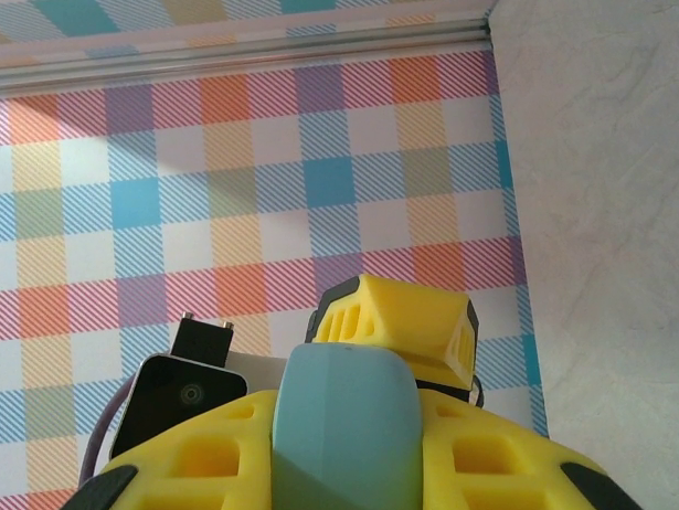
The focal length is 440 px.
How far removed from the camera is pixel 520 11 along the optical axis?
0.61 m

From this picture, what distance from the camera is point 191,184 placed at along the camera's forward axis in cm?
77.9

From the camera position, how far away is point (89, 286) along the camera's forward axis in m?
0.77

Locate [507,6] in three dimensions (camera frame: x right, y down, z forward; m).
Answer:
(0.252, -0.373, 0.644)

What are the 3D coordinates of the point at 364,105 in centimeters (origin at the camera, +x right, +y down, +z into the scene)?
(4.6, -27.3, 78.9)

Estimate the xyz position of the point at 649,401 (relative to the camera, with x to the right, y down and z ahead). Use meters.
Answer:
(0.311, 0.147, 0.432)

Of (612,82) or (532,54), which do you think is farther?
(532,54)

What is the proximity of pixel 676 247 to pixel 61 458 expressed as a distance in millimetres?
942

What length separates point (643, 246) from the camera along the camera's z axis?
417 mm

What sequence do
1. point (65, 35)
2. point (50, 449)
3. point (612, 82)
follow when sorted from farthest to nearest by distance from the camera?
1. point (50, 449)
2. point (65, 35)
3. point (612, 82)

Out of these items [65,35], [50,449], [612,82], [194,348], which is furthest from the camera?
[50,449]

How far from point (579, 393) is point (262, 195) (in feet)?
1.88

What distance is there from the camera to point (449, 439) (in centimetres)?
7.0

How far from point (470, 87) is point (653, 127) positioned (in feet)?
1.48

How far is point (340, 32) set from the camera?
769 mm

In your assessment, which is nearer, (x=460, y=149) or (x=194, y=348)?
(x=194, y=348)

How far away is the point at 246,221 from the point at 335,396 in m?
0.72

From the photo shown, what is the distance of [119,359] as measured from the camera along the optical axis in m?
0.76

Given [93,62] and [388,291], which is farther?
[93,62]

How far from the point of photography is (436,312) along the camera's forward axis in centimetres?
11.5

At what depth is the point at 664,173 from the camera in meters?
0.38

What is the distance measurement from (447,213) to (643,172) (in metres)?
0.38

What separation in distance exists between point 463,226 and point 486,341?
205 mm
